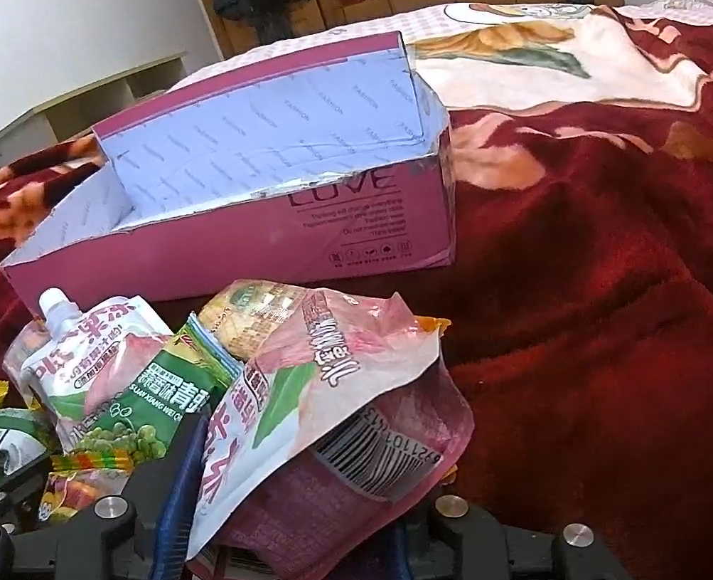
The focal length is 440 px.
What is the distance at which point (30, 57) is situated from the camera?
134.3 cm

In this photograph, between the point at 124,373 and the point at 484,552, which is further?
the point at 124,373

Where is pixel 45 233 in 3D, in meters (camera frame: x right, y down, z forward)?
(-0.227, -0.046, 0.263)

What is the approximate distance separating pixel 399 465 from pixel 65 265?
22.3 centimetres

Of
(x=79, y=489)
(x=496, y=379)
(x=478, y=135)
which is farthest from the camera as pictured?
(x=478, y=135)

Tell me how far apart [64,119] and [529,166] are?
1.681 m

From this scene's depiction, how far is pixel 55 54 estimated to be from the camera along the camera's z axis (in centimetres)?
148.5

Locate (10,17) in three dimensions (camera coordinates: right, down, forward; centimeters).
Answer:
(-144.4, -126.2, 118.9)

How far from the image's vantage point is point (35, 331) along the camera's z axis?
7.86 inches

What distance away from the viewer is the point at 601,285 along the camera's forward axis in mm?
149

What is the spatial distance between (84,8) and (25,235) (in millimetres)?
2189

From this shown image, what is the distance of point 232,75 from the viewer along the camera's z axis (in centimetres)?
29.1

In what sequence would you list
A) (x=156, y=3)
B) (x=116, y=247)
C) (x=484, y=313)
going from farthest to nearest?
(x=156, y=3)
(x=116, y=247)
(x=484, y=313)

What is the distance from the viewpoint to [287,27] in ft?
9.583

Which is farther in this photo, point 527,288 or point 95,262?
point 95,262

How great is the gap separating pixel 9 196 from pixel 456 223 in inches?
19.36

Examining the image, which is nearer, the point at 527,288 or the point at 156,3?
the point at 527,288

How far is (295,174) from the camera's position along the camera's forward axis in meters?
0.343

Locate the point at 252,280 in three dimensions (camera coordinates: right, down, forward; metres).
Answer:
(-0.045, -0.004, 0.187)

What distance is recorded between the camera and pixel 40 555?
5.3cm

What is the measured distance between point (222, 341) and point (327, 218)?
0.215 ft

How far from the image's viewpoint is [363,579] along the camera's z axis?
8.3 centimetres

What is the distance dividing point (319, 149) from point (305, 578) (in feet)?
1.002
